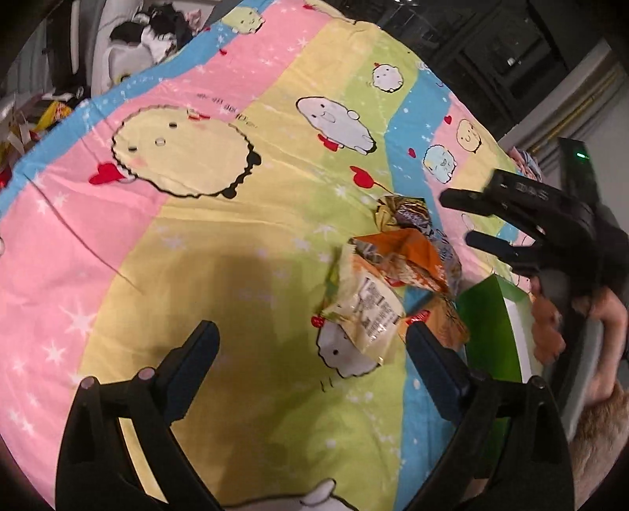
The direct distance between the striped cartoon sheet at (220, 244) and the cream packet at (366, 311) works out to 11.8 cm.
The 3D distance between the green box at (484, 322) and the spot at (128, 225) comes to 37.6 cm.
As the crow flies, the spot at (259, 180) to the spot at (251, 86) is 21.8 cm.
The distance from the camera to the striped cartoon sheet at (220, 244) is 16.6 cm.
The front-to-back separation from the spot at (224, 408) back to the spot at (497, 231) is 47.4 cm.
The green box at (484, 322) sits 24.4 cm from the camera.
The cream packet at (366, 311) has a depth from the camera of 17.5 cm.
Measured from the camera, the spot at (259, 180) sits behind the spot at (128, 225) by 9.0 cm.
